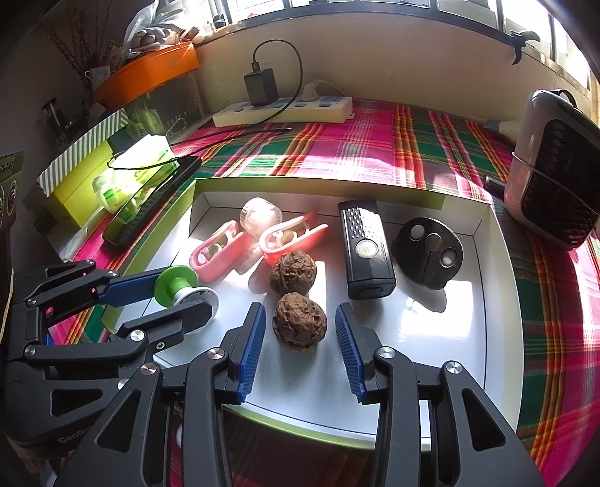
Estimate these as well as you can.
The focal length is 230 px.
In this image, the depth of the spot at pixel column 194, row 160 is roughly 26.9 centimetres.
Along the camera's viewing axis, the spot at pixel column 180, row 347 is 12.9 centimetres out.
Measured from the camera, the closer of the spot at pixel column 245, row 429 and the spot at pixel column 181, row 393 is the spot at pixel column 181, row 393.
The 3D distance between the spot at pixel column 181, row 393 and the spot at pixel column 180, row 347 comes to 7.7 centimetres.
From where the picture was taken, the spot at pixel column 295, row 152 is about 25.6 centimetres away.
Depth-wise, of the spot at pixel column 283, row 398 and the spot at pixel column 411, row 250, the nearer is the spot at pixel column 283, row 398.
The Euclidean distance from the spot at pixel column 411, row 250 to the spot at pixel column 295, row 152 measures 18.6 centimetres.
